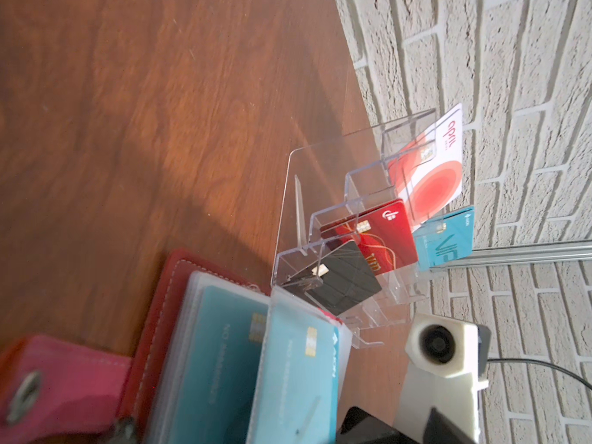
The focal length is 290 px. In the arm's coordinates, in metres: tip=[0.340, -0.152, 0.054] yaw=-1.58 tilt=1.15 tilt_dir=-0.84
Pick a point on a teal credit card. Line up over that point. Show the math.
Teal credit card: pixel (292, 386)
Where the gripper would land: (278, 430)
Error right in the picture ≈ 0.006 m
Error up in the picture ≈ 0.012 m
Picture right, in the arm's axes = (cos(yaw), sin(yaw)) = (cos(-1.58), sin(-1.58)) = (-0.009, -1.000)
Picture up, in the arm's axes = (-sin(yaw), cos(yaw)) = (1.000, -0.009)
Move = error right × picture right + error up × picture up = 0.006 × (-0.009, -1.000) + 0.012 × (1.000, -0.009) = (0.012, -0.006) m
Goal = tip + move = (0.340, -0.152) + (0.012, -0.006) = (0.352, -0.158) m
Distance to move = √(0.012² + (-0.006)²) = 0.013 m
Lined up before moving (within 0.02 m)? 0.013 < 0.02, so yes
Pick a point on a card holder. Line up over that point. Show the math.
Card holder: pixel (162, 338)
Where the gripper would land: (278, 430)
Error right in the picture ≈ -0.014 m
Error up in the picture ≈ 0.027 m
Picture right, in the arm's axes = (cos(yaw), sin(yaw)) = (cos(-1.58), sin(-1.58)) = (-0.009, -1.000)
Picture up, in the arm's axes = (-sin(yaw), cos(yaw)) = (1.000, -0.009)
Move = error right × picture right + error up × picture up = -0.014 × (-0.009, -1.000) + 0.027 × (1.000, -0.009) = (0.027, 0.014) m
Goal = tip + move = (0.340, -0.152) + (0.027, 0.014) = (0.367, -0.138) m
Distance to move = √(0.027² + 0.014²) = 0.030 m
Lined up before moving (within 0.02 m)? 0.030 ≥ 0.02, so no
